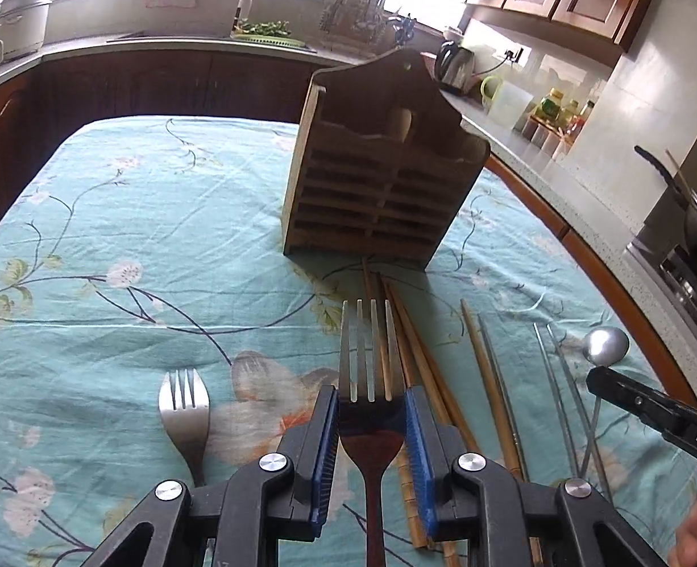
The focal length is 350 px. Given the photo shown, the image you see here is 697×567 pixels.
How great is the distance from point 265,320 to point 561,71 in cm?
170.4

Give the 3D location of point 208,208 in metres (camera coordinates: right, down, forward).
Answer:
(-0.156, -0.085, 0.377)

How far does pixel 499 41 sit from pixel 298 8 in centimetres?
106.6

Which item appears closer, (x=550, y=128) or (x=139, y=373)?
(x=139, y=373)

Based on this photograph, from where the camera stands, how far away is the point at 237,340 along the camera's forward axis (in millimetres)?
272

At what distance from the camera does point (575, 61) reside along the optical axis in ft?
3.667

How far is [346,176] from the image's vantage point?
29.7cm

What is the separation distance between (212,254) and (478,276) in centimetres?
31.1

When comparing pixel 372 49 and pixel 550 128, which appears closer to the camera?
pixel 550 128

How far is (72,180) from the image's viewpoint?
34.9 centimetres

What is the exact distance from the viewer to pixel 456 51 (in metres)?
1.368

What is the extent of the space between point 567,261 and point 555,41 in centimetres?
132.1

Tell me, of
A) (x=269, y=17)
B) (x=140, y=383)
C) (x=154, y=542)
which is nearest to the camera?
(x=154, y=542)

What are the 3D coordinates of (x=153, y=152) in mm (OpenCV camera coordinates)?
(-278, -188, 434)

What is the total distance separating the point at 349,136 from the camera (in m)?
0.270

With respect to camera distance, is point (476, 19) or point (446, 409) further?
point (476, 19)

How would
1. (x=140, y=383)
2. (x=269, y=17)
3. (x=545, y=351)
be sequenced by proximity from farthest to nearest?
(x=269, y=17) > (x=545, y=351) > (x=140, y=383)

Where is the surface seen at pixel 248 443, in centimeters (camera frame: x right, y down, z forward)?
(-6.7, 10.4, 21.4)

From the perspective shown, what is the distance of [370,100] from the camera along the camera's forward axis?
294mm

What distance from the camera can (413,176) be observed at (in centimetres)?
30.6

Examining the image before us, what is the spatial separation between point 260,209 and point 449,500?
377 millimetres

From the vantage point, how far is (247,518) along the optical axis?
5.9 centimetres

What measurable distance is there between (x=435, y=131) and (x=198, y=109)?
118.7 centimetres
